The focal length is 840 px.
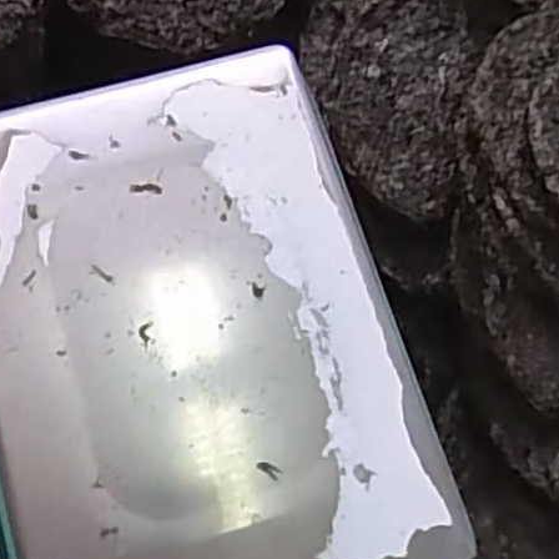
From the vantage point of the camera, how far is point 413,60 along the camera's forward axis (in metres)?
0.655

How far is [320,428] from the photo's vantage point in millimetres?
470

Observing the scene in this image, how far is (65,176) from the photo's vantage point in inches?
19.35

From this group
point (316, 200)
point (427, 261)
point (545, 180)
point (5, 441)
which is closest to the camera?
point (5, 441)

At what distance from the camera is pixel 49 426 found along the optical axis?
45.3cm

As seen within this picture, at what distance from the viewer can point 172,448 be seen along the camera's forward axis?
46.0cm

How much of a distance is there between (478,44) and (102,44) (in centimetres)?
29.4

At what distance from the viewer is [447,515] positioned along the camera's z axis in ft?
1.522

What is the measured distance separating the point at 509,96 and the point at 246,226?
24.8cm

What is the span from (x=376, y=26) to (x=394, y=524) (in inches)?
14.88

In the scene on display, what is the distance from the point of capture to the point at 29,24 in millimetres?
557

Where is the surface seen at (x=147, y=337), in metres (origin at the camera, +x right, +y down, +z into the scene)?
(-0.074, 0.033, 0.472)

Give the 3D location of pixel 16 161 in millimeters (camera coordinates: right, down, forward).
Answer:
(-157, -71, 492)

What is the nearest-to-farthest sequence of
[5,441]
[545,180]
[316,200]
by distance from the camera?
[5,441] < [316,200] < [545,180]

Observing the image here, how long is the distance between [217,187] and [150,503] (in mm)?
183

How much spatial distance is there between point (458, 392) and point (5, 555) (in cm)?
34.7

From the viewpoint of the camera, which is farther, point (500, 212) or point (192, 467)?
point (500, 212)

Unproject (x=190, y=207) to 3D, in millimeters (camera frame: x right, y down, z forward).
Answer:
(-53, -43, 495)

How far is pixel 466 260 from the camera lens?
0.627 meters

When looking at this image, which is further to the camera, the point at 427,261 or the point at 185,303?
the point at 427,261

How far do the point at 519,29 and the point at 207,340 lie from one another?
1.166 ft

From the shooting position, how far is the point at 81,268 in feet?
1.565

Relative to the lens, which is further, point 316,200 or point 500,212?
point 500,212
